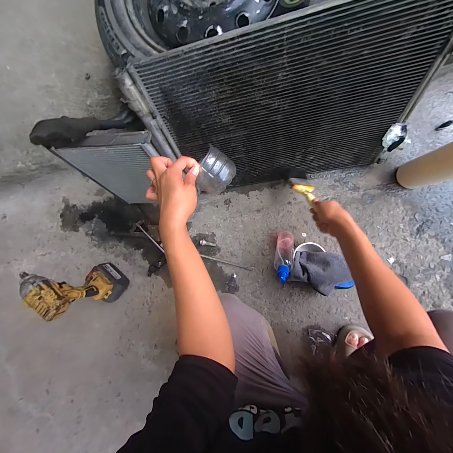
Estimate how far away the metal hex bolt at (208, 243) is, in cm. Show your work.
Edge pixels: (199, 243), (216, 244)
True span across the view: about 5.7 cm
Apparent span = sqrt((216 - 199)^2 + (244 - 243)^2) = 17 px
Focal length: about 190 px
Distance = focal length * true span / apparent span = 190 * 5.7 / 17 = 63.7 cm
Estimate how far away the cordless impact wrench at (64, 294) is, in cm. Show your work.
Edge pixels: (20, 296), (129, 284)
True span across the view: about 32.2 cm
Apparent span = sqrt((129 - 20)^2 + (296 - 284)^2) = 110 px
Distance = focal length * true span / apparent span = 190 * 32.2 / 110 = 55.6 cm
